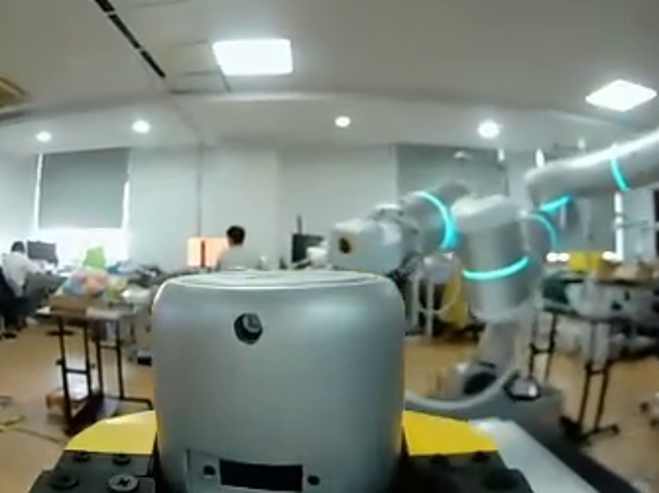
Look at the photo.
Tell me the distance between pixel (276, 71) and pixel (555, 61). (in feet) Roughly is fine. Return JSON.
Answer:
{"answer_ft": 8}
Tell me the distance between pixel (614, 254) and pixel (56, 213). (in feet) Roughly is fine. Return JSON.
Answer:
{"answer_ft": 23}
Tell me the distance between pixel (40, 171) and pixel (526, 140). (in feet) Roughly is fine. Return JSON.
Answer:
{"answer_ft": 21}
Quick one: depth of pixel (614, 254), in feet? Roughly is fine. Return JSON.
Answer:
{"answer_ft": 14}
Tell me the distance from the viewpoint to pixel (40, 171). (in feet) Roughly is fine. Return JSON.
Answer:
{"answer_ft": 15}
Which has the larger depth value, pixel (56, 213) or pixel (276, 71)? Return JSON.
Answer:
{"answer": "pixel (56, 213)"}
